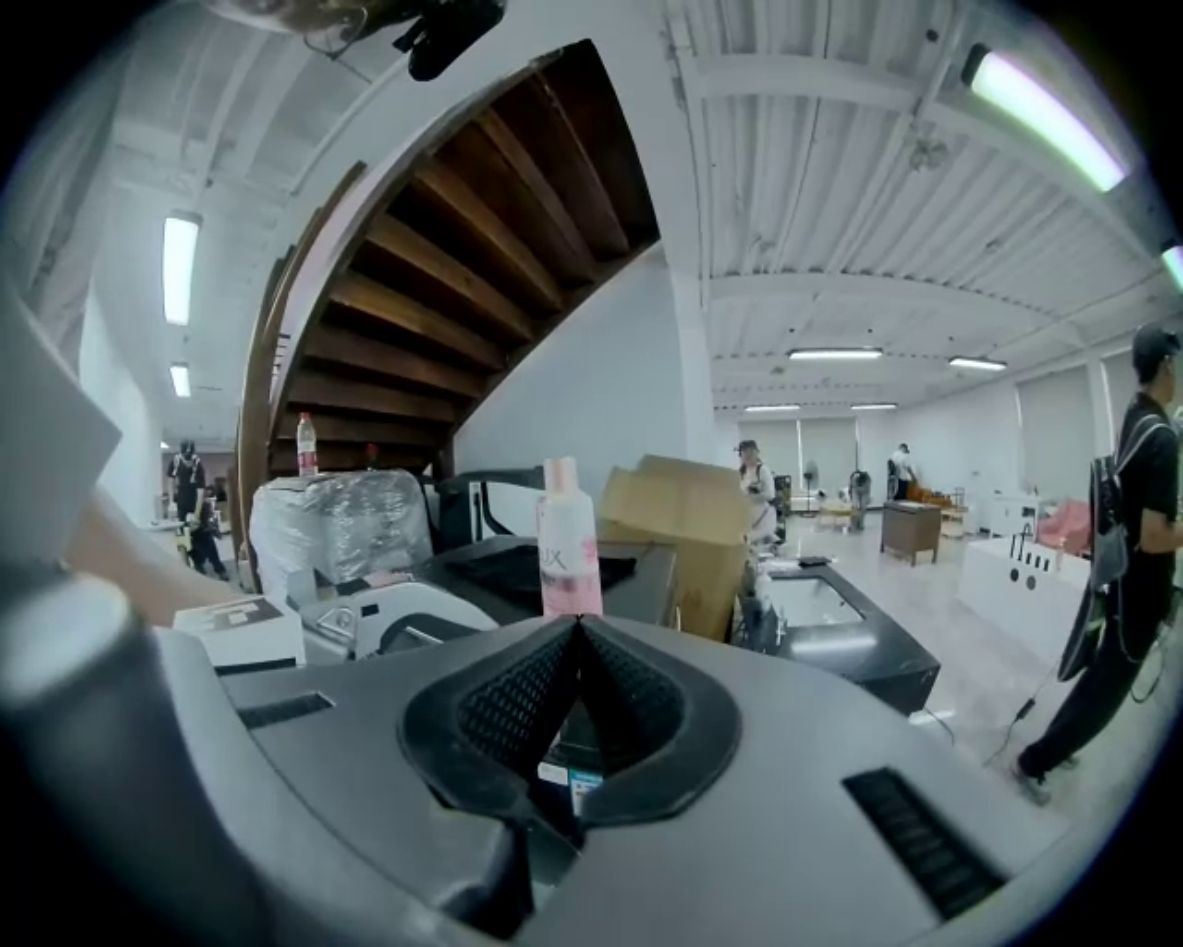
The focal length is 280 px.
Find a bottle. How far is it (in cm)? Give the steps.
Location: (568, 557)
Edge pixels: (537, 539), (595, 535)
Apparent span = sqrt((595 - 537)^2 + (539 - 535)^2) = 58 px
Physical span ≈ 5.1 cm
Depth = focal length * physical span / apparent span = 280 * 5.1 / 58 = 24.6 cm
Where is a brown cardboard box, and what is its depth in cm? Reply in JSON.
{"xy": [684, 504], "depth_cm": 99.3}
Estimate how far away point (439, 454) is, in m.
2.05
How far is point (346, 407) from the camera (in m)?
1.16
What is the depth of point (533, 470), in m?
1.39
